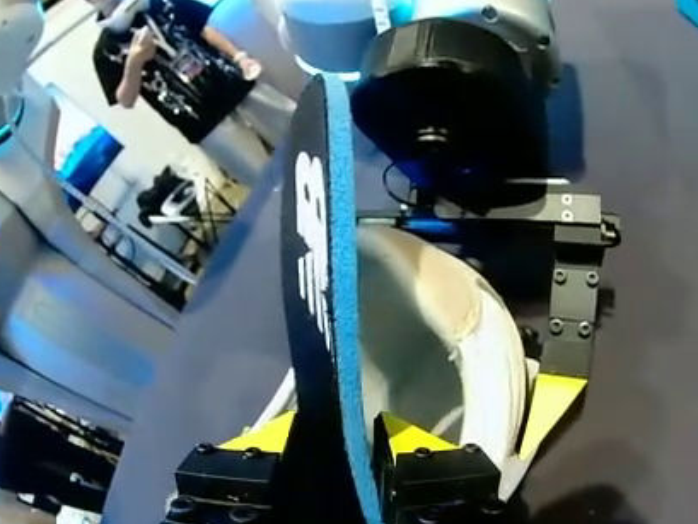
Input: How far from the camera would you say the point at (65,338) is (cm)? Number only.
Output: 48.9
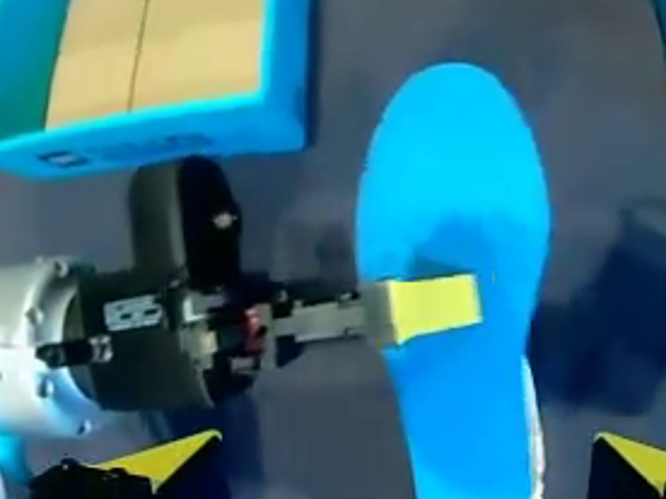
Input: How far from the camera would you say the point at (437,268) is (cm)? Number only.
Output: 22.1
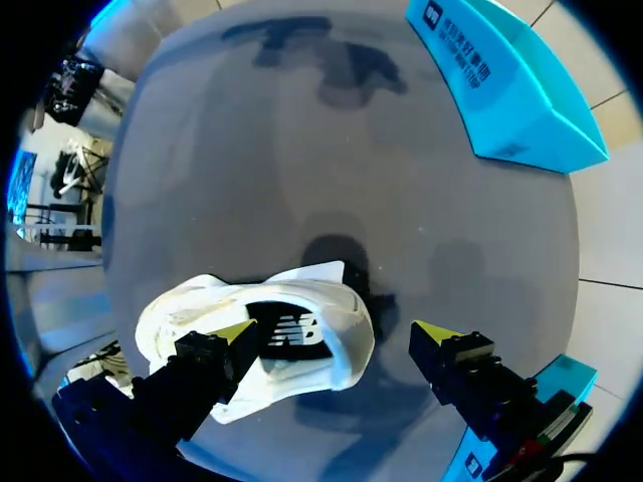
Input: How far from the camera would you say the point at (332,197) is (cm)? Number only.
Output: 21.5
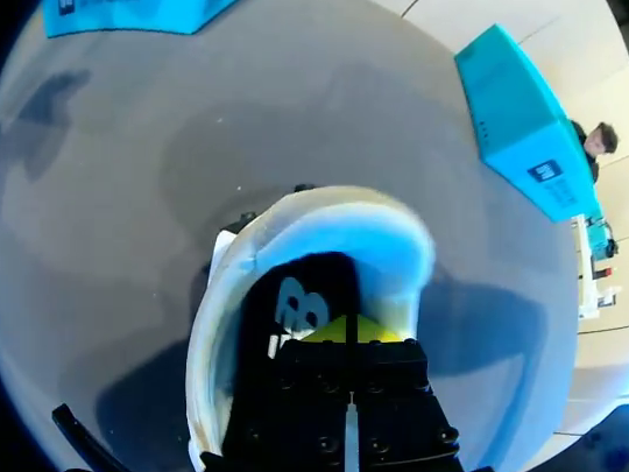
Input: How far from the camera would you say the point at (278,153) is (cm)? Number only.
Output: 18.2
